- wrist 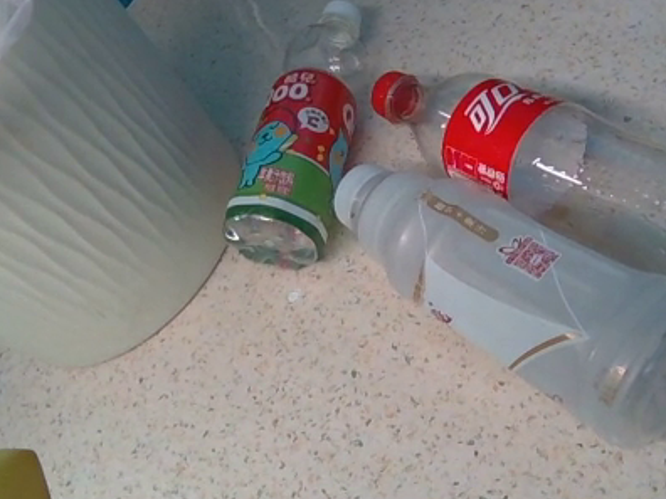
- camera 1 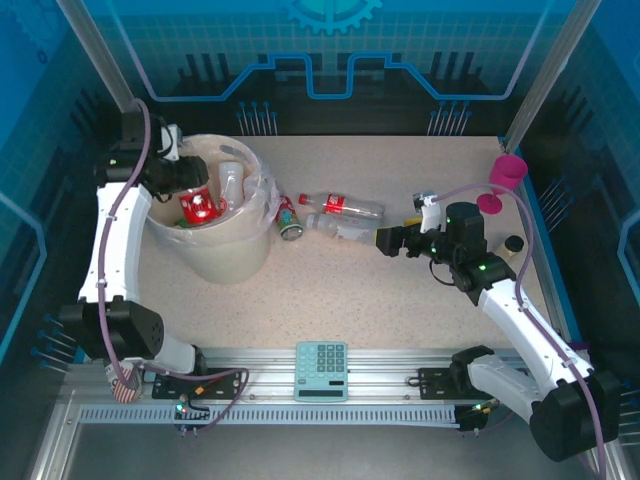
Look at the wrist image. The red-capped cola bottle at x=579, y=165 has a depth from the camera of 29.2 centimeters.
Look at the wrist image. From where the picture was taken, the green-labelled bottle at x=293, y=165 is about 38.6 centimeters away.
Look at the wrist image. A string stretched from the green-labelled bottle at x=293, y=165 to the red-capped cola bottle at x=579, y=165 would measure 16.4 centimeters.
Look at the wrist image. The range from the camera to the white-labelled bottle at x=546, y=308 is 25.6 centimeters.
